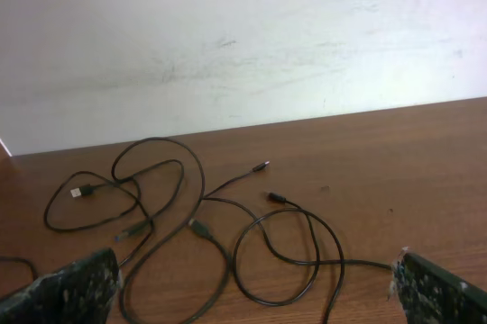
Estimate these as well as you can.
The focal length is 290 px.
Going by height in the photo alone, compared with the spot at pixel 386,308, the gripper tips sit higher.
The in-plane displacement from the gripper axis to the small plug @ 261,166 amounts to 0.4 centimetres left and 13.9 centimetres down.
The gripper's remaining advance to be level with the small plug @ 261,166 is 34.9 centimetres.
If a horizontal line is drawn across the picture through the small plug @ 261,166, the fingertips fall below it.
